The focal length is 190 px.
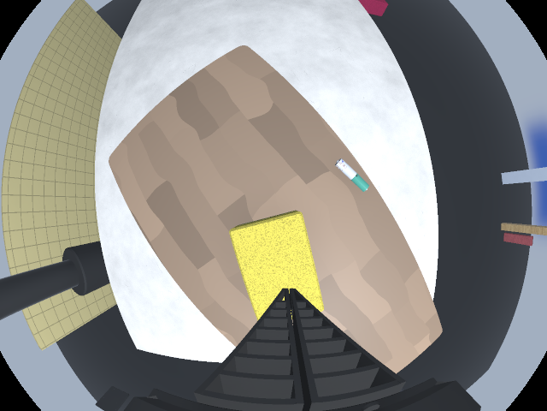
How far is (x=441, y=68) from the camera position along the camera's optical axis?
43.08 inches

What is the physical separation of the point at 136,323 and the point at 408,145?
0.480m

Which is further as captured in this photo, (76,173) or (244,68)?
(76,173)

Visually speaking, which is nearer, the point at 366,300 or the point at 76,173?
the point at 366,300

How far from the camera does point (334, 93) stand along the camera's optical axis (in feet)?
0.672

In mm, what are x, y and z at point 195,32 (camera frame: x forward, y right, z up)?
(207, -128, 281)

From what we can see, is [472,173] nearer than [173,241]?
No

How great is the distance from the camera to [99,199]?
210 millimetres

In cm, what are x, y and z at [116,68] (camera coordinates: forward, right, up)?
(20.9, -29.5, 25.8)

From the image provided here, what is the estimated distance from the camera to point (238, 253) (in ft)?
0.561

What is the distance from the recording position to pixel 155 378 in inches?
45.43

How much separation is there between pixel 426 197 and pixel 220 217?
0.877ft

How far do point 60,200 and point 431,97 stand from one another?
90.19 inches

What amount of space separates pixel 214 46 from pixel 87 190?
1.639 ft

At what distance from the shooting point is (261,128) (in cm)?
20.4

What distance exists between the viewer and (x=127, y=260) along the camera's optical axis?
0.210 meters

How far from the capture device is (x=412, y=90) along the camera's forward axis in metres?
1.105

